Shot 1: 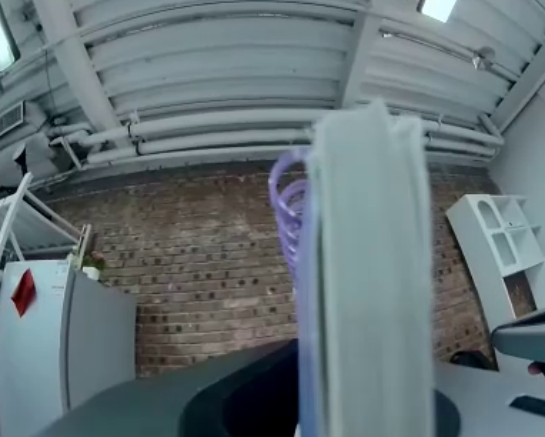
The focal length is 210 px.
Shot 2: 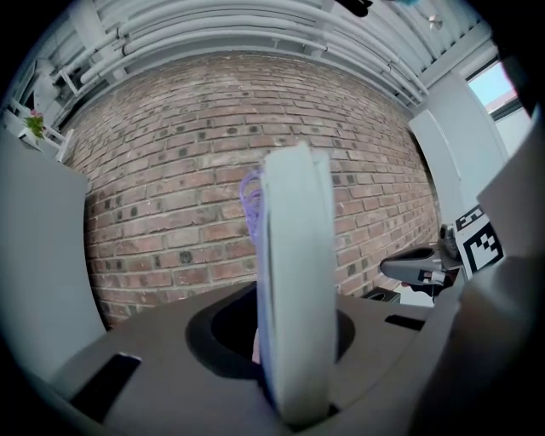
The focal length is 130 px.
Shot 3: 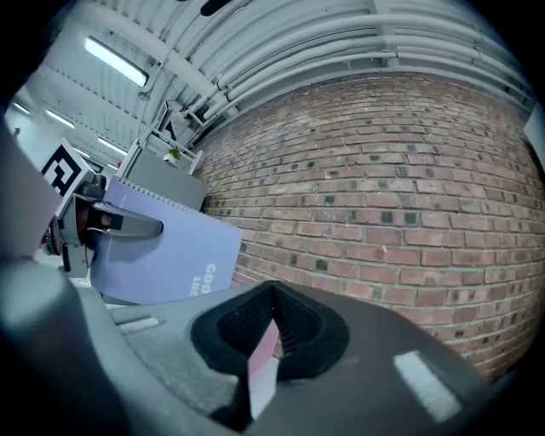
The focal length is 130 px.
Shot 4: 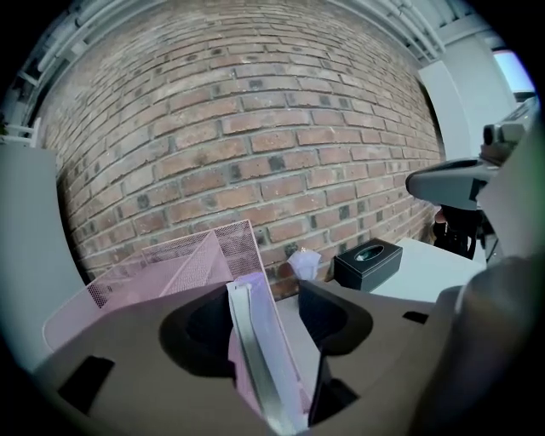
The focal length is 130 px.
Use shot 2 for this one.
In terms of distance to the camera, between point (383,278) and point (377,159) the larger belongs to point (377,159).
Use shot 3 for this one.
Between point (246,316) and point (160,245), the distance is 0.6 ft.
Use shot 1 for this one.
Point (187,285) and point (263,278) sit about 1.5 ft from each other.
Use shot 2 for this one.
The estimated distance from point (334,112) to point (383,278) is 2.9 ft.
